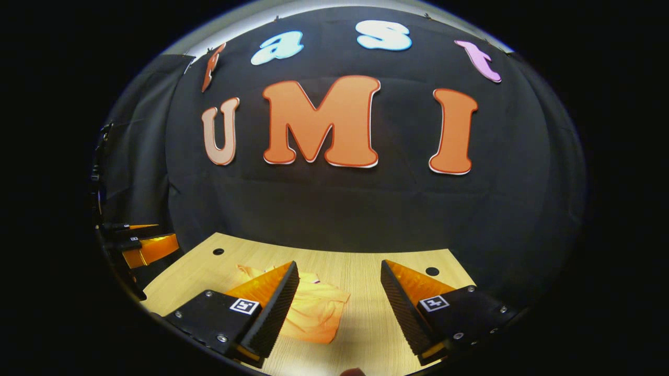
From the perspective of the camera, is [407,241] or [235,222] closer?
[407,241]

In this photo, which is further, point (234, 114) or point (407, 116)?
point (234, 114)

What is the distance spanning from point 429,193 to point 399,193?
0.099 meters

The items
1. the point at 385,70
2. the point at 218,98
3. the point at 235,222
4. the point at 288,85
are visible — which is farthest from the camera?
the point at 235,222

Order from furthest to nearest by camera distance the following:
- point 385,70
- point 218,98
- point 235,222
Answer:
1. point 235,222
2. point 218,98
3. point 385,70

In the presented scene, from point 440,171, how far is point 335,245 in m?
0.453

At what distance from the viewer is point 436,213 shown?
46.9 centimetres

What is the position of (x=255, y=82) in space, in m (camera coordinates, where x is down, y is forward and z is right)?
(-0.427, 0.405, -0.274)

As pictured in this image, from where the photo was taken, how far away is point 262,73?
1.282 feet

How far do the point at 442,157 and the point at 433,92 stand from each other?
22.0cm

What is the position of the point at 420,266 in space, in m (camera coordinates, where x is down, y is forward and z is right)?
(0.287, 0.467, 0.289)

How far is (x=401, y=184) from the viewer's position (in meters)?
0.452

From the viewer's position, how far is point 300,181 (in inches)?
19.66

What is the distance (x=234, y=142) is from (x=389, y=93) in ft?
1.732

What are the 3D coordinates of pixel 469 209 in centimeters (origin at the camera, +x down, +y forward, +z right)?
(6.8, 44.1, 46.2)

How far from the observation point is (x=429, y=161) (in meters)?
0.410

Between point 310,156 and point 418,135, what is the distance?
309mm

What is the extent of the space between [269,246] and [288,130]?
0.496m

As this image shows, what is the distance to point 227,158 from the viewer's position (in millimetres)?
518

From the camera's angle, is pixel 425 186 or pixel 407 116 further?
pixel 425 186

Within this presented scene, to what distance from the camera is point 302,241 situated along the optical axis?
1.949ft

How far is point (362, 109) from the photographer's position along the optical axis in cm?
39.0

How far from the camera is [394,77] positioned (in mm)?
340
